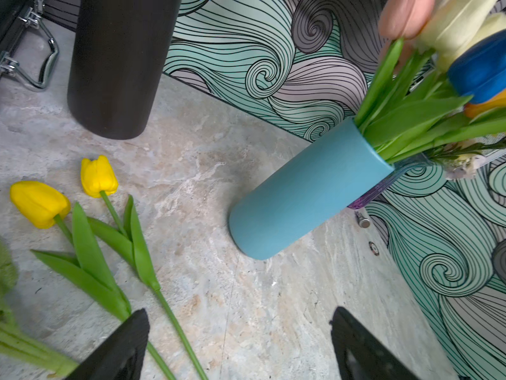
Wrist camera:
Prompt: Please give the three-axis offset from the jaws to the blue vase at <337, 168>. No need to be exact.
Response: right by 10 centimetres, up by 1 centimetre and forward by 15 centimetres

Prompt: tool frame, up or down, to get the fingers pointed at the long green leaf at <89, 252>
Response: down

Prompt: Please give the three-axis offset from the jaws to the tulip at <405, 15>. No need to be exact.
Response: right by 13 centimetres, up by 13 centimetres and forward by 15 centimetres

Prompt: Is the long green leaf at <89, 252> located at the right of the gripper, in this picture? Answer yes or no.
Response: no

